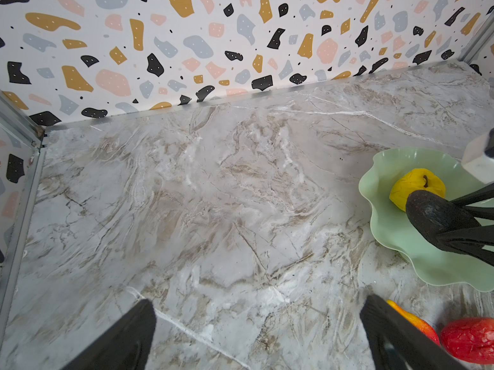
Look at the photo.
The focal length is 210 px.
Does the hand have to go higher or lower in its camera image to point at the strawberry at [477, 340]? -> down
What lateral offset do the fingertips have to make up to be aligned with the strawberry at [477, 340], in cm? -> 27.4 centimeters to the right
Determine if the pale green fruit bowl at [443, 268] is positioned left of the end effector. (yes/no) -> no
